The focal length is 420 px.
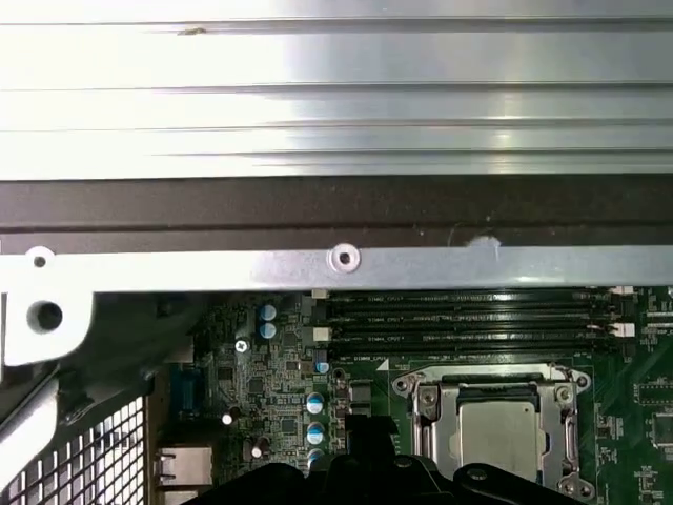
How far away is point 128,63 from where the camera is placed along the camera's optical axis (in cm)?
24.3

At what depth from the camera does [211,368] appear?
8.42 inches

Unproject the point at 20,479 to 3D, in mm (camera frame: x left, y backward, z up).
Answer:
(82, -108, -58)

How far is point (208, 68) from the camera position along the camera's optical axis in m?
0.244

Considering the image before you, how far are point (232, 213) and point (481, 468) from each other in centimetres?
9.0

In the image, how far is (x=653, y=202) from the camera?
68 millimetres

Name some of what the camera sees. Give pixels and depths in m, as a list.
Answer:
- green circuit board [631, 422]: 0.215 m

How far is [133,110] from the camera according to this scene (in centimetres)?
24.4

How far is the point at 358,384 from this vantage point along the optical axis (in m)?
0.212

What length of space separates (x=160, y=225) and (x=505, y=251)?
0.056 m

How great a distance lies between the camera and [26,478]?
0.110m

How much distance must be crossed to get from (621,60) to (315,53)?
7.09 inches

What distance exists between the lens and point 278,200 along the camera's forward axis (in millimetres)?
67

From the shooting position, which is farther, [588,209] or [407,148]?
[407,148]

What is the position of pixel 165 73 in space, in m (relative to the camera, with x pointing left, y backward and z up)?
(0.100, -0.243, 0.109)

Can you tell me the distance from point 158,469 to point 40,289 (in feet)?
0.482

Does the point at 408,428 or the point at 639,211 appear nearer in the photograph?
the point at 639,211

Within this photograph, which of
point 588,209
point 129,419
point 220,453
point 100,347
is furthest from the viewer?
point 220,453
